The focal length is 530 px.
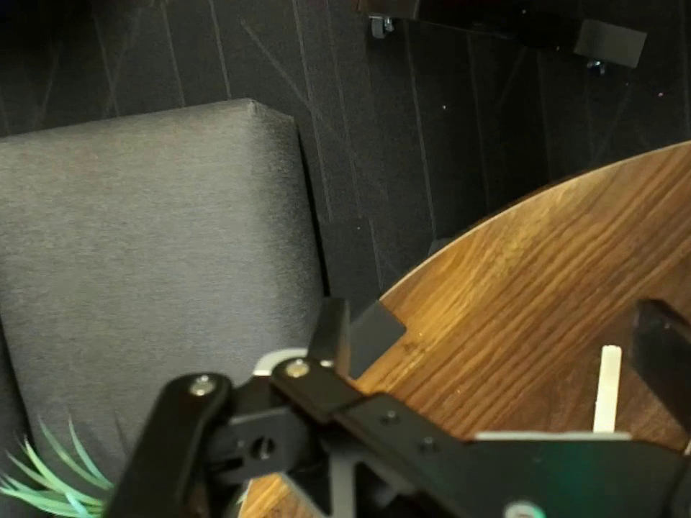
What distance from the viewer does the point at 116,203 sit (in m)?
1.095

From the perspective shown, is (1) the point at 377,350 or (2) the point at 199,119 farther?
(2) the point at 199,119

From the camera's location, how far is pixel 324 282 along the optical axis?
1499 millimetres

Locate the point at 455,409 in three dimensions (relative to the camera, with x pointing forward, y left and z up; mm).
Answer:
(327, -69, -95)

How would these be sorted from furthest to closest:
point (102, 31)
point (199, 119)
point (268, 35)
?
point (102, 31)
point (268, 35)
point (199, 119)

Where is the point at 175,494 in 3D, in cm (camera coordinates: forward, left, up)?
(8.3, 2.6, -3.6)

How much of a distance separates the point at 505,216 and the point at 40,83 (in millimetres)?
1671

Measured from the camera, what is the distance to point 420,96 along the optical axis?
1.340 meters

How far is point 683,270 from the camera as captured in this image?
0.283m

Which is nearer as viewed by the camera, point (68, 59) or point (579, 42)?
point (579, 42)

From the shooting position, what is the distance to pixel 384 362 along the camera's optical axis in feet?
1.088

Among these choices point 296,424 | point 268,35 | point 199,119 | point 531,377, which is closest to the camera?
point 296,424

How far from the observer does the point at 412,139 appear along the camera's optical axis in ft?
4.483

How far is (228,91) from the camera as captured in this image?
4.778 ft

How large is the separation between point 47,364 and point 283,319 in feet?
1.725

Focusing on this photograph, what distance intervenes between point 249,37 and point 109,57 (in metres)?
0.414

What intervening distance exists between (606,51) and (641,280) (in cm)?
102.1

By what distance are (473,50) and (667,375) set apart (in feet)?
4.268

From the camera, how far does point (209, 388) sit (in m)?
0.109

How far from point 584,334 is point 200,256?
87.7cm

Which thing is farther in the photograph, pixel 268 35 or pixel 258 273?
pixel 268 35

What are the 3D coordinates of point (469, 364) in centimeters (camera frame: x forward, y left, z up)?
(32.0, -7.7, -6.5)

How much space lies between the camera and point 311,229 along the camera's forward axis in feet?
4.137
